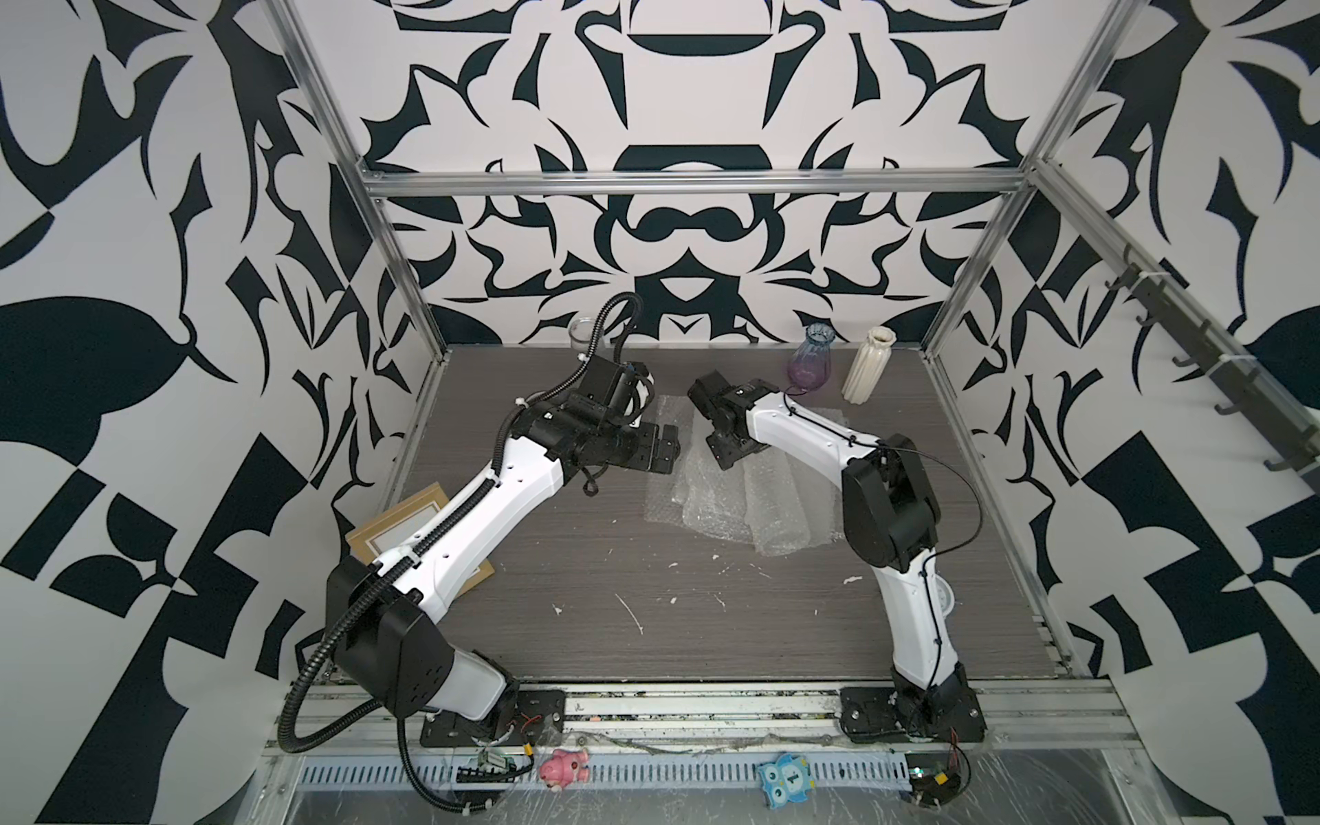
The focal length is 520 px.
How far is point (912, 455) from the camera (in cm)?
57.7
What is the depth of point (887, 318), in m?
1.220
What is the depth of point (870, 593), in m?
0.873
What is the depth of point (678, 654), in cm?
81.5
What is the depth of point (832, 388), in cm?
113.7
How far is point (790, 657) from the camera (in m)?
0.813
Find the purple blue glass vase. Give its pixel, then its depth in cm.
(812, 359), 107.3 cm
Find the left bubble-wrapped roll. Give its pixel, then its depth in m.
(771, 518), 0.865 m
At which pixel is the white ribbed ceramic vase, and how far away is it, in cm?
(872, 359), 101.8 cm
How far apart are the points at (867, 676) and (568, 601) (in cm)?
48.3
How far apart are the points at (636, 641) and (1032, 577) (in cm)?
72.2
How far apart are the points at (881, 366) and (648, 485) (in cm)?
51.4
